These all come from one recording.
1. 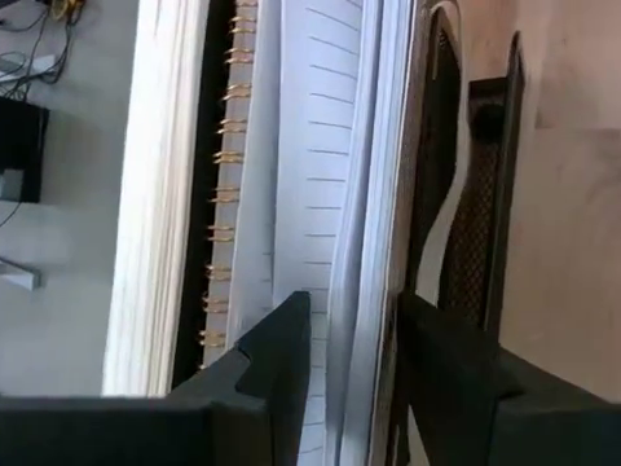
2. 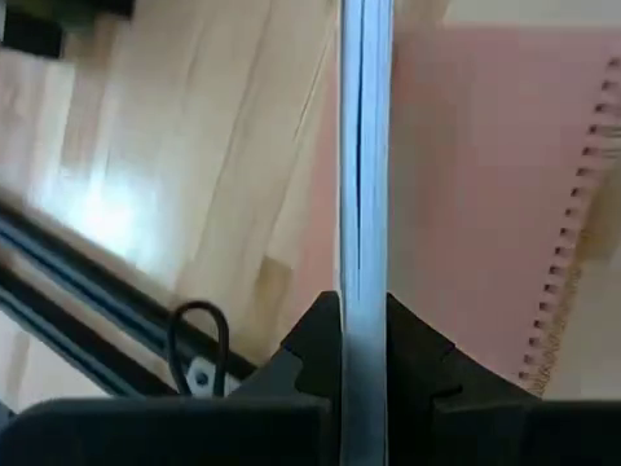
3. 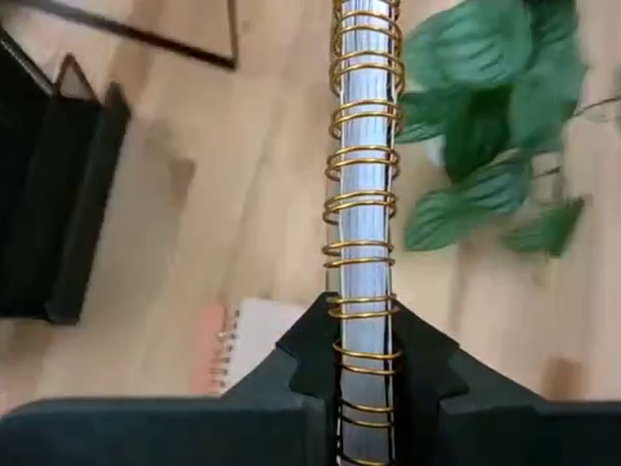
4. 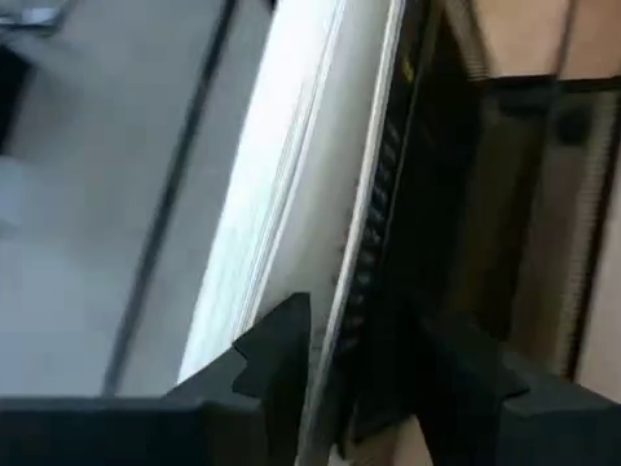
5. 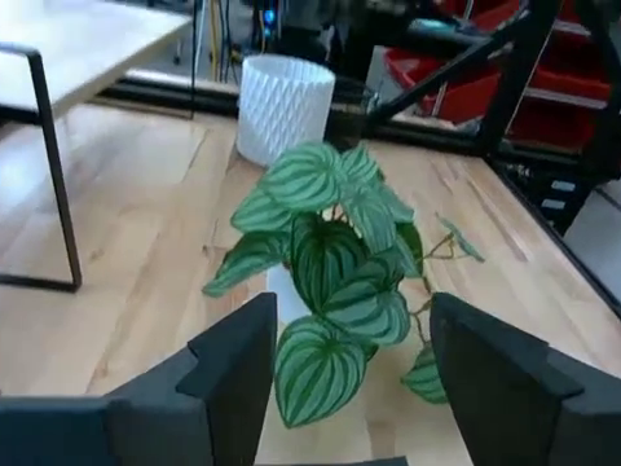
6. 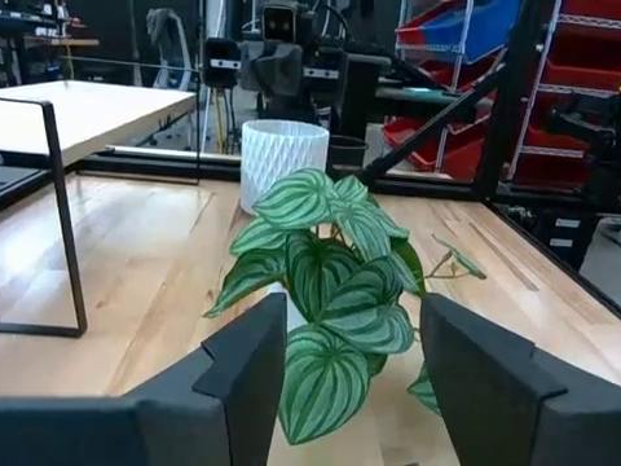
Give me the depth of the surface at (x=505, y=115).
approx. 0.82 m
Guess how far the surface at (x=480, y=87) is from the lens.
approx. 0.81 m
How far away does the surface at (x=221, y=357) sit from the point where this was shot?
approx. 0.07 m
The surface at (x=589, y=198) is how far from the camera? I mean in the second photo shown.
approx. 0.18 m
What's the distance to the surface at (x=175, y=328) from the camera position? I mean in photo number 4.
approx. 1.42 m
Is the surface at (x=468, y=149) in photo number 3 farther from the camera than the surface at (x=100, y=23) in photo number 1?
no
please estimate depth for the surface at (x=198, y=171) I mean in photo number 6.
approx. 0.78 m
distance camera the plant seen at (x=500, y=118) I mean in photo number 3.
approx. 0.27 m
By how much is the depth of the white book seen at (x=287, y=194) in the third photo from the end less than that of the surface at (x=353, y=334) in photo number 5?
0.14 m
